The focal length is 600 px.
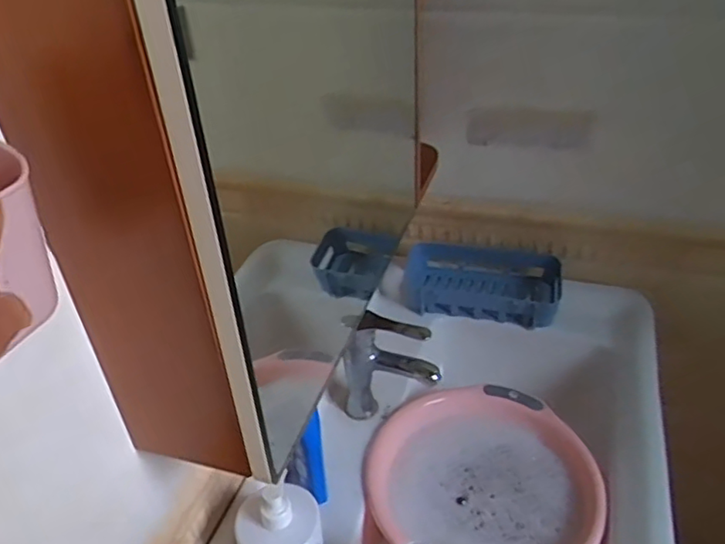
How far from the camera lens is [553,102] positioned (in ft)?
3.565

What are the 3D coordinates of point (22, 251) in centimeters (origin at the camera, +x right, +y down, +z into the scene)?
(-16.6, -1.0, 30.0)

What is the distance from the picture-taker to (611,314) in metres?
1.138

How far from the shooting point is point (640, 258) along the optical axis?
4.256ft

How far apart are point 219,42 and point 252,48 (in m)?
0.075

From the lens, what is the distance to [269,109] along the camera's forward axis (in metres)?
1.228

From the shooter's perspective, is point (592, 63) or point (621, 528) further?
point (592, 63)

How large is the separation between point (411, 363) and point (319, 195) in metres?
0.540

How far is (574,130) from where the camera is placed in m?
1.063

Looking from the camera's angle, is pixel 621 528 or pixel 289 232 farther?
pixel 289 232

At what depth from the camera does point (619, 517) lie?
29.34 inches

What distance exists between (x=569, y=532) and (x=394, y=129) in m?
0.686

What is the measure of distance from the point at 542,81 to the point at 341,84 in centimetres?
37.4

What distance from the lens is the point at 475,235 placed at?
1.203 meters

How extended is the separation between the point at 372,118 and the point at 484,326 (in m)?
0.427

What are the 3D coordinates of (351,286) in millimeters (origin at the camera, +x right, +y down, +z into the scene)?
(-20, 27, 1139)

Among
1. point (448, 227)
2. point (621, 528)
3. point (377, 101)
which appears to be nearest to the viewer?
point (621, 528)

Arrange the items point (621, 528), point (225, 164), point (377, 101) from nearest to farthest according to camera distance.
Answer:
point (621, 528), point (377, 101), point (225, 164)

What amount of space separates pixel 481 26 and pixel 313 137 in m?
0.376

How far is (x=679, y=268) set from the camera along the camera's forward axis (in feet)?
4.089

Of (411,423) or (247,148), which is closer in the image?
(411,423)

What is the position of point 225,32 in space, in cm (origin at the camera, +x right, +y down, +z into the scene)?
(-26.6, -46.3, 117.9)

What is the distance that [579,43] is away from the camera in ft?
3.254
